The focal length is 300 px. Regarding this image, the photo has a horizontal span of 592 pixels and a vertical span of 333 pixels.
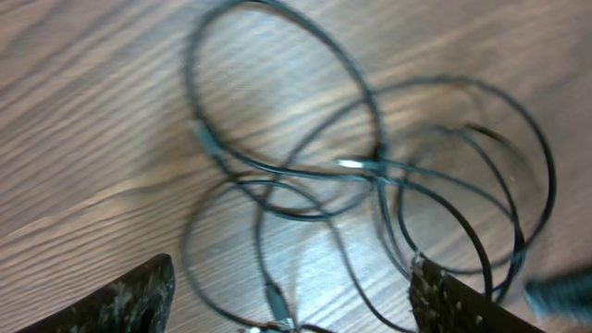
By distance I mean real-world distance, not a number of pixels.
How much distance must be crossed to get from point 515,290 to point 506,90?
0.203 metres

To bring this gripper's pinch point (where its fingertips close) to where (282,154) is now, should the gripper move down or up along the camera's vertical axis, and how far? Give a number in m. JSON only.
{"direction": "up", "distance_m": 0.043}

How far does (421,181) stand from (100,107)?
9.83 inches

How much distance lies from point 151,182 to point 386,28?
0.674ft

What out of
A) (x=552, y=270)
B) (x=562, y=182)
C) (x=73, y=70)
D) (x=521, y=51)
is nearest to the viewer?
(x=73, y=70)

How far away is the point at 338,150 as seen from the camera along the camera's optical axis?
23.6cm

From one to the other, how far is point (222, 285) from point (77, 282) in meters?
0.108

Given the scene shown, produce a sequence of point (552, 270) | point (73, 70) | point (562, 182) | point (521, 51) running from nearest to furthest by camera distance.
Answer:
point (73, 70)
point (521, 51)
point (562, 182)
point (552, 270)

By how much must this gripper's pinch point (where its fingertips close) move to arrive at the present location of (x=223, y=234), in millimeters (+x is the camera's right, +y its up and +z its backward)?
(-57, -19, -141)

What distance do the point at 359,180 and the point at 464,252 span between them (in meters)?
0.132

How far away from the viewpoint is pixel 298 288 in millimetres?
259

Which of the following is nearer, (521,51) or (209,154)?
(209,154)

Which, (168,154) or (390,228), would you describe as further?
(390,228)

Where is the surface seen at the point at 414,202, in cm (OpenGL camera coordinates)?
(10.2, -3.0, -25.8)

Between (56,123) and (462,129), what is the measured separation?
0.992 ft

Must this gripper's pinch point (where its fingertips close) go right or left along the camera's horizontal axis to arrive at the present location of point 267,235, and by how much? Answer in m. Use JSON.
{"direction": "left", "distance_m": 0.022}

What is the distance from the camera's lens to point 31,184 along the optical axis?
0.673 feet

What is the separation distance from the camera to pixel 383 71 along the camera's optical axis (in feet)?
0.744

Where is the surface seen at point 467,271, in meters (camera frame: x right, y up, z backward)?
(0.164, -0.100, -0.286)

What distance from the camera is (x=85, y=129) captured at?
0.203 meters

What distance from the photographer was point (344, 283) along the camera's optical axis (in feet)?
0.872

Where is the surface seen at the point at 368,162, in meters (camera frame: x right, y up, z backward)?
(0.058, 0.004, -0.242)

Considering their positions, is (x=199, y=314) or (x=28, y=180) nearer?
(x=28, y=180)

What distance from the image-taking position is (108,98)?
0.200m

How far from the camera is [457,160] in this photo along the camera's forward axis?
255mm

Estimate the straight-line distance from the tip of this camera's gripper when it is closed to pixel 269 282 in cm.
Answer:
17.2

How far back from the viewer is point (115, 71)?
7.77 inches
